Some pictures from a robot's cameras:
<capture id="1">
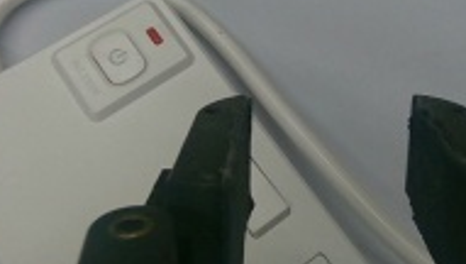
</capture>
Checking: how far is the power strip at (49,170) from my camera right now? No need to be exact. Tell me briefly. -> Around 17 cm.
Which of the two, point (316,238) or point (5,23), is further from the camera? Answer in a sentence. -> Point (5,23) is farther.
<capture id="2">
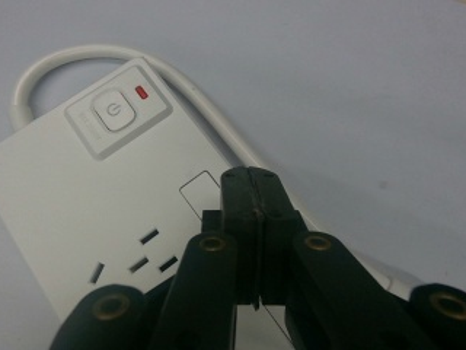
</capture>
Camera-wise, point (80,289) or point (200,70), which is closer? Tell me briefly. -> Looks like point (80,289).
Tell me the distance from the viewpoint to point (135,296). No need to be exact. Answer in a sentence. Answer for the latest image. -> The depth is 6 cm.
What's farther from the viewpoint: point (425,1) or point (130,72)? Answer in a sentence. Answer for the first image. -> Point (425,1), it's more distant.
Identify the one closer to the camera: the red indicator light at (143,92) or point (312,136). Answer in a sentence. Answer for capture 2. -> It looks like the red indicator light at (143,92) is nearer.
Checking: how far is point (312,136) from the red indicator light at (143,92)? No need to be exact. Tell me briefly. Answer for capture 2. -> 8 cm or so.
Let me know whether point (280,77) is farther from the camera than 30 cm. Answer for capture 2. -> no
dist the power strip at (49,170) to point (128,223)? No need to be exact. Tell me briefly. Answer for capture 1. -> 10 cm
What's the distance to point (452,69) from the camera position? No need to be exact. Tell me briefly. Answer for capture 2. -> Roughly 17 cm from the viewpoint.
